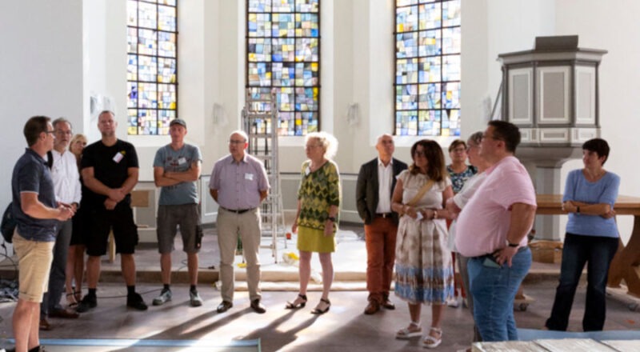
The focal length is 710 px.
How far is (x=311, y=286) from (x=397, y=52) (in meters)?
7.28

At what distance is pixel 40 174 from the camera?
4266 mm

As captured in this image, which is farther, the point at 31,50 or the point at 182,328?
the point at 31,50

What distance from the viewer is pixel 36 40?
834 centimetres

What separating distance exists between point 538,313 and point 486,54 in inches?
248

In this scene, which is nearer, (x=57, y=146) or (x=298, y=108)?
(x=57, y=146)

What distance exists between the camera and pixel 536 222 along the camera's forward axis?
30.7 ft

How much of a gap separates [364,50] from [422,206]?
8.43 metres

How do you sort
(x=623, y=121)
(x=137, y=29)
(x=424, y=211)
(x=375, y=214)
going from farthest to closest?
(x=137, y=29), (x=623, y=121), (x=375, y=214), (x=424, y=211)

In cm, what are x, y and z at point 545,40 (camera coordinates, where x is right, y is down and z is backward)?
(280, -169, -880)

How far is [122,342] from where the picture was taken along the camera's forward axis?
5.07 metres

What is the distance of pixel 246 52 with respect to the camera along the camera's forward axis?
1376 cm

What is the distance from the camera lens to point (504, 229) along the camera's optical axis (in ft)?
11.5

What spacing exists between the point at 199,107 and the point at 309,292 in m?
6.87

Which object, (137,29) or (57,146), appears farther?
(137,29)

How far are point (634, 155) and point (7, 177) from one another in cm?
845

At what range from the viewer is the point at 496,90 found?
11.1m

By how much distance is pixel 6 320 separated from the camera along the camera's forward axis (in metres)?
5.76

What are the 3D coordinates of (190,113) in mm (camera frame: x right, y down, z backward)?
(-2399, -1166, -13141)

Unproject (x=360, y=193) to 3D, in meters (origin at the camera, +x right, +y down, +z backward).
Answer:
(0.35, 0.15, -6.14)

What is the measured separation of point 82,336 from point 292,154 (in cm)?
836

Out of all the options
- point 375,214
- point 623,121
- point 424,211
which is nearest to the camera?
point 424,211

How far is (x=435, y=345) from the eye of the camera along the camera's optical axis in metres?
4.96
